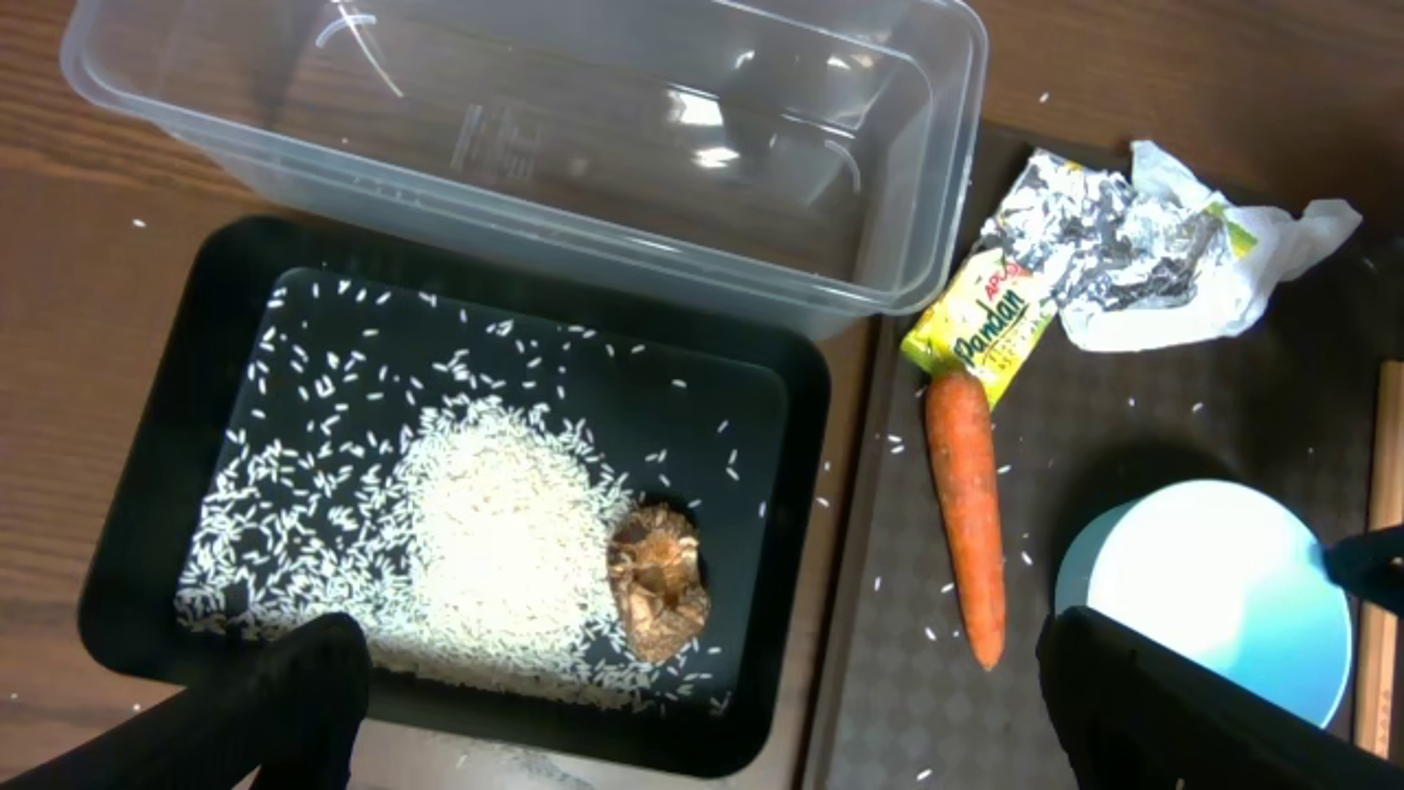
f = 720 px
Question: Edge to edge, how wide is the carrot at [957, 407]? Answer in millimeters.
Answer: It's about 23 mm across.

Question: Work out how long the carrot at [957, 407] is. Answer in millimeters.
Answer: Roughly 135 mm at its longest.

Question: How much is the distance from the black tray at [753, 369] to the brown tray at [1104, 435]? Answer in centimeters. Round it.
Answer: They're about 18 cm apart.

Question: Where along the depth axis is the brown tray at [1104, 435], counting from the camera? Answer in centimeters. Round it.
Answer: About 35 cm from the camera.

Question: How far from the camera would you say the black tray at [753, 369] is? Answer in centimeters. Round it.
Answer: Maybe 34 cm.

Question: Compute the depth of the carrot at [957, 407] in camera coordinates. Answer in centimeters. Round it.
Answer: It's 32 cm away.

